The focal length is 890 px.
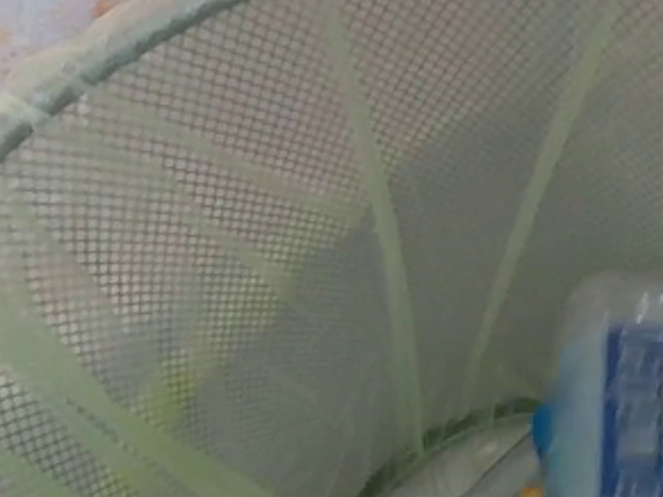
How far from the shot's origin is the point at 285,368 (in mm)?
316

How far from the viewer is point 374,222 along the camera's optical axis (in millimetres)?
285

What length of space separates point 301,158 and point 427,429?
189 mm

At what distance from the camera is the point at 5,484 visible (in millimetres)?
231

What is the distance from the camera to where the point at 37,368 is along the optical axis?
0.234m

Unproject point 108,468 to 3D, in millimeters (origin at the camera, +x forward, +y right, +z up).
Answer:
(264, -62, -61)

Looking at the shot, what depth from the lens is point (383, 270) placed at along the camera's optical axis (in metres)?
0.305

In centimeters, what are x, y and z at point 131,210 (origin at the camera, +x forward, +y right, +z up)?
(23.6, -5.1, 1.0)

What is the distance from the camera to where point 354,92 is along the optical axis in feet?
0.793

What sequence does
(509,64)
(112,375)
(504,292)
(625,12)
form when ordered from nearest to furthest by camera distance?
1. (625,12)
2. (509,64)
3. (112,375)
4. (504,292)

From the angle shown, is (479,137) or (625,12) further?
(479,137)

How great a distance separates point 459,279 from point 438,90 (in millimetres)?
94

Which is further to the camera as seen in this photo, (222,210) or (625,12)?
(222,210)

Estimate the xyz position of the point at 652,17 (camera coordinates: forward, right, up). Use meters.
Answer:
(0.199, 0.075, 0.054)

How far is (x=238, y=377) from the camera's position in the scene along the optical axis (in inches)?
11.81

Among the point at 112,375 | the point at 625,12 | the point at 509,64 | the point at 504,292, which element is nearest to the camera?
the point at 625,12

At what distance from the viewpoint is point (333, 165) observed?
261mm

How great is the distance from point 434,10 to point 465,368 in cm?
18.9

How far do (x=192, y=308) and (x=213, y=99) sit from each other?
69 millimetres

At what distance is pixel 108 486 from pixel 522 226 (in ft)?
0.489

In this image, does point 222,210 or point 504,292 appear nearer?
point 222,210

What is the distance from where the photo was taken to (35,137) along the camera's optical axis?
211 millimetres

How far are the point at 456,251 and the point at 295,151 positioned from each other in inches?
3.16
